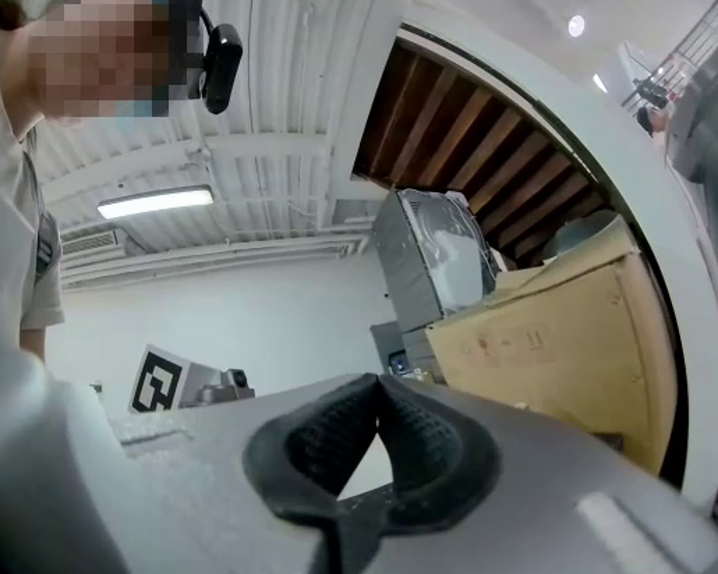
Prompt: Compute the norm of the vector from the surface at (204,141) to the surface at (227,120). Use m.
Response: That's roughly 0.31m.

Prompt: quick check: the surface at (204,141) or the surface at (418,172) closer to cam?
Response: I'd say the surface at (204,141).

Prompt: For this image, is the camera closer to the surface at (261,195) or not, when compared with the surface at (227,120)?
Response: Nope

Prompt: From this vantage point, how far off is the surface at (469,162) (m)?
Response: 1.55m, roughly.

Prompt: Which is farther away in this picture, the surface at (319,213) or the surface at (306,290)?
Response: The surface at (306,290).

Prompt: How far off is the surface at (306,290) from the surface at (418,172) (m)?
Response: About 2.03m.

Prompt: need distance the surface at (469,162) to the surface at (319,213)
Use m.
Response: Looks like 1.63m.

